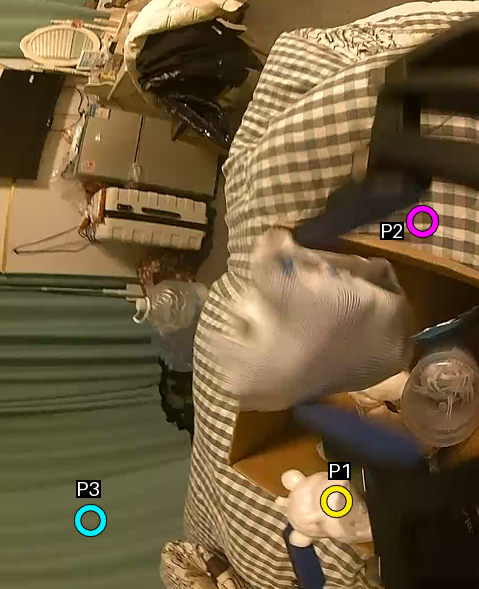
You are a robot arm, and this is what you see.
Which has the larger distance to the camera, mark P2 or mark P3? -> Mark P3
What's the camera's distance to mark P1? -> 133 mm
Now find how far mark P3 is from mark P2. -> 1403 mm
